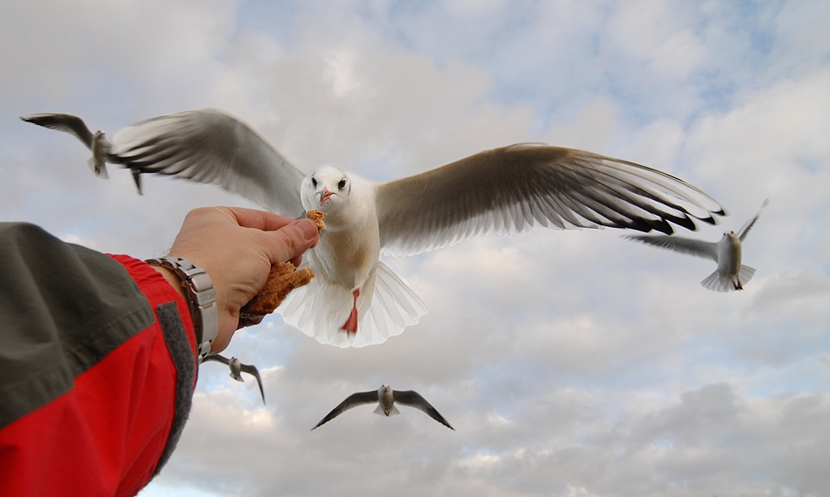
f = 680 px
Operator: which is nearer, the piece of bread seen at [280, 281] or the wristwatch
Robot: wristwatch
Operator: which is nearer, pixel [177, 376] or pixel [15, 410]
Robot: pixel [15, 410]
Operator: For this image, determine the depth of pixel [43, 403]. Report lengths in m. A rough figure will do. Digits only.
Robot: 0.36
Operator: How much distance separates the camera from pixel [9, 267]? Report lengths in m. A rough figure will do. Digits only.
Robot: 0.37
